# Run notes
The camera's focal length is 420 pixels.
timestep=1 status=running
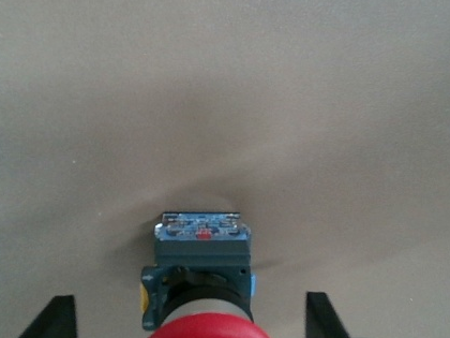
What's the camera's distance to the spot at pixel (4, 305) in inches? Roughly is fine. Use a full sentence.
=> The depth of the spot at pixel (4, 305) is 7 inches.
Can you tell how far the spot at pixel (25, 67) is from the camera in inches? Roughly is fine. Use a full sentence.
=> The image puts the spot at pixel (25, 67) at a depth of 6 inches.
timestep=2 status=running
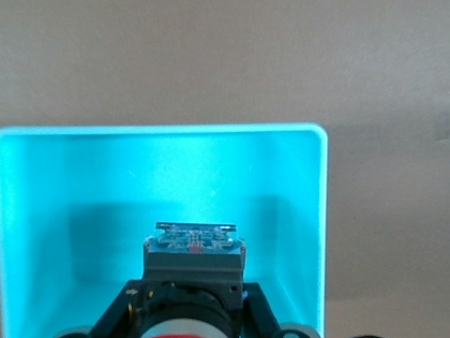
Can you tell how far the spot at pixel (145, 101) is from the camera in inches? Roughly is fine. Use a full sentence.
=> The spot at pixel (145, 101) sits 9 inches from the camera.
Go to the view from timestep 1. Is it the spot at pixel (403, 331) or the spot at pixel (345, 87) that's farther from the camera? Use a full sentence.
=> Of the spot at pixel (403, 331) and the spot at pixel (345, 87), the one farther from the camera is the spot at pixel (403, 331).
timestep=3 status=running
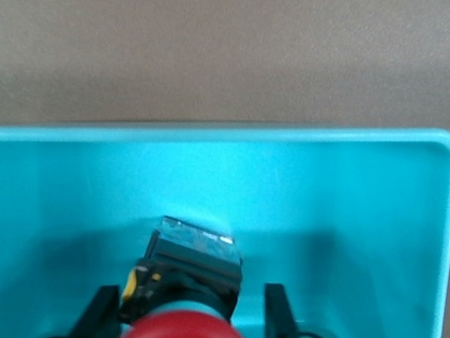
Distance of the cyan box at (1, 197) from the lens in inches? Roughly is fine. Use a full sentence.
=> The z-distance from the camera to the cyan box at (1, 197) is 6 inches.
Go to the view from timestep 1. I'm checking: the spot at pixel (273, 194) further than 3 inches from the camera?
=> yes
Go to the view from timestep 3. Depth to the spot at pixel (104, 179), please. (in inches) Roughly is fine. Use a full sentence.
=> The spot at pixel (104, 179) has a depth from the camera of 7 inches.
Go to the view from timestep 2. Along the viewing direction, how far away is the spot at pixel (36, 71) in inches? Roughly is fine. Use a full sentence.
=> The spot at pixel (36, 71) is at a depth of 9 inches.
